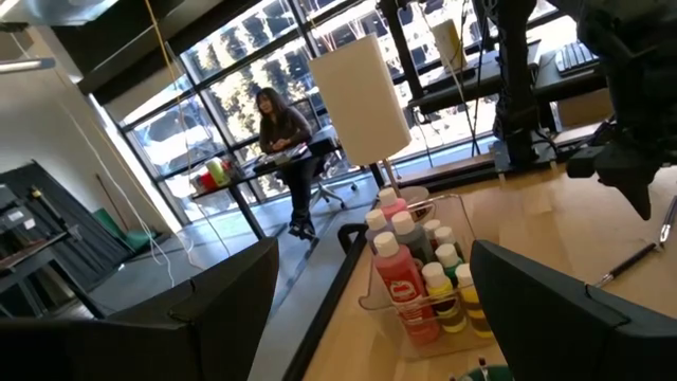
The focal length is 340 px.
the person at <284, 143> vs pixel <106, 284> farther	pixel <106, 284>
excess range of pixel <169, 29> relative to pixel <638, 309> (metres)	3.46
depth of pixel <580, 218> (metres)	0.57
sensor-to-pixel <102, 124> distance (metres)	4.29
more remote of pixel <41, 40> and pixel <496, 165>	pixel <41, 40>
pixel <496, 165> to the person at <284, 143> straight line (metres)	2.16
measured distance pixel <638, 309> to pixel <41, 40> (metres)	5.13
